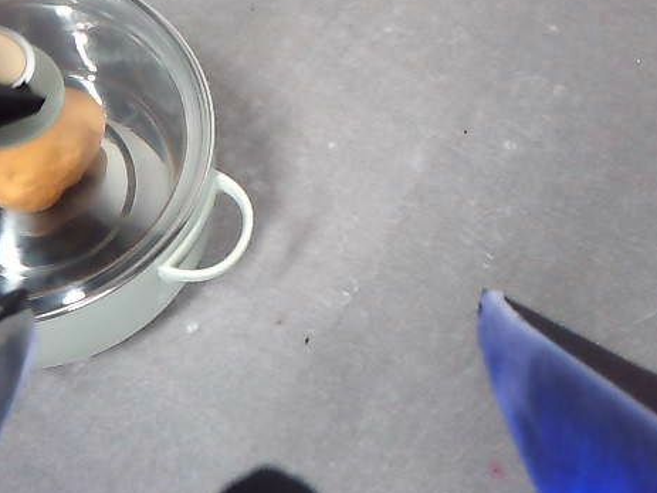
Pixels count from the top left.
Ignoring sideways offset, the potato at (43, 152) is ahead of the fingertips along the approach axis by 270 millimetres.
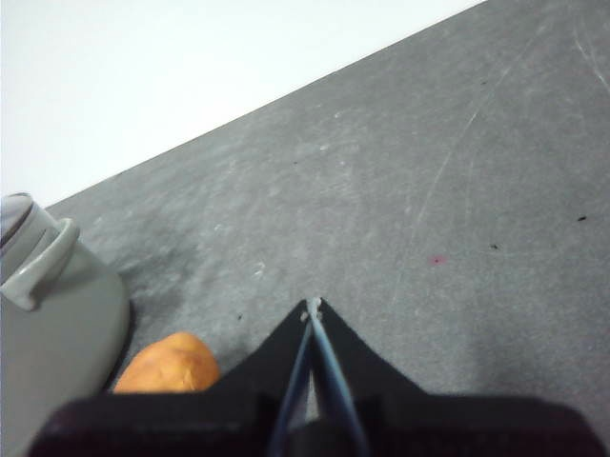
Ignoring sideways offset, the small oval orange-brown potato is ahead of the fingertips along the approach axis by 69 millimetres.
